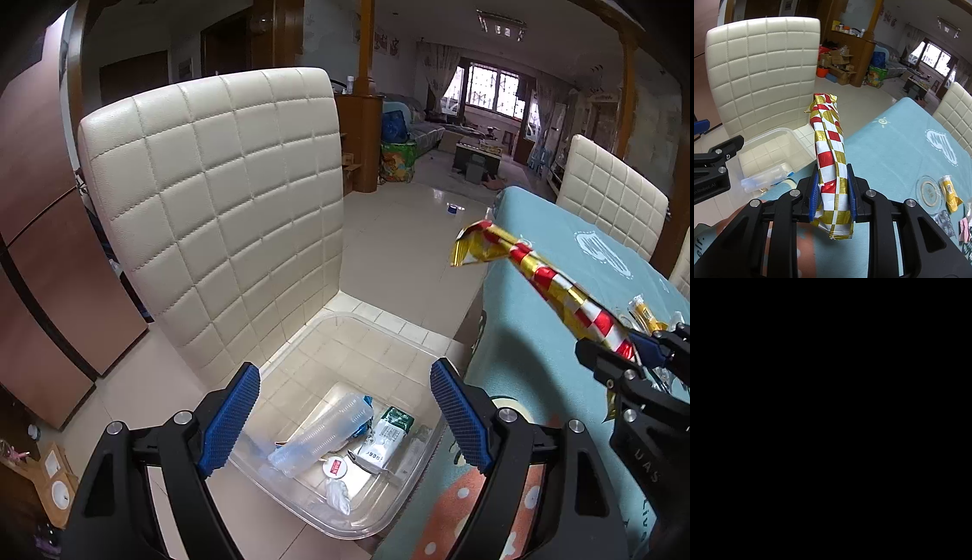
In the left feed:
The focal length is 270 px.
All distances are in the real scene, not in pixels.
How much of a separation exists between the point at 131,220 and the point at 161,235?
4.2cm

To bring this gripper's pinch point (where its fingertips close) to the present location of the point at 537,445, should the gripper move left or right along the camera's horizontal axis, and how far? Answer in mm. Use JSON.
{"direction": "right", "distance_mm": 61}

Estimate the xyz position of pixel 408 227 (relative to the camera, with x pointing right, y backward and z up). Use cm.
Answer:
(44.4, -178.3, 46.3)

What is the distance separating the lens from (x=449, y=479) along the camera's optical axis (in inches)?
4.99

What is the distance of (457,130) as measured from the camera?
3775 mm

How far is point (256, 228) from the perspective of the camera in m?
0.35

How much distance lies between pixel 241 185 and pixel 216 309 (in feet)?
0.56

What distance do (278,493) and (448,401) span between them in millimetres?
225

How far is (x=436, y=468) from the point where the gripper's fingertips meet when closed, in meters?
0.12

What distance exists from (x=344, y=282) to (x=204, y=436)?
51.04 inches

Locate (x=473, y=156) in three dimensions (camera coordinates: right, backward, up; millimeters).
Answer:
(1476, -2517, 1572)

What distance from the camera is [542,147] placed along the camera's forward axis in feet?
11.13

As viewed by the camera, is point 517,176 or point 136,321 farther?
point 517,176

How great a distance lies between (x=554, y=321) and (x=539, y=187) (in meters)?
4.31

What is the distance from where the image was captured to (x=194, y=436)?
0.207ft

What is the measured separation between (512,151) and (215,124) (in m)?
6.07

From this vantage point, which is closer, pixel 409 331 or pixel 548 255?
pixel 548 255

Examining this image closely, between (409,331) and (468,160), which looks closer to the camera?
(409,331)

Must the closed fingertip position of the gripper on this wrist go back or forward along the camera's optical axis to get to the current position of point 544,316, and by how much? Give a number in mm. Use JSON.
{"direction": "forward", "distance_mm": 70}

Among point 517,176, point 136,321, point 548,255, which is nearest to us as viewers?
point 548,255

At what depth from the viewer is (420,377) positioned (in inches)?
14.72

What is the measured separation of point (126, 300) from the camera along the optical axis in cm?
90.1

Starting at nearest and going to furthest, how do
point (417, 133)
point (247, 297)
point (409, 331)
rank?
point (247, 297)
point (409, 331)
point (417, 133)

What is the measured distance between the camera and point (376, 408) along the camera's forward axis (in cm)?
43.5

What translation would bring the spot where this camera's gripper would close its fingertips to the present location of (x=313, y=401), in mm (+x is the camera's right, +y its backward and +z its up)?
(-56, -321, -162)

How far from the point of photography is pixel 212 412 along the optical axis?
7.2 cm

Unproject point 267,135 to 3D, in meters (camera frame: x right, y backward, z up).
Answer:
(-0.105, -0.303, 0.213)
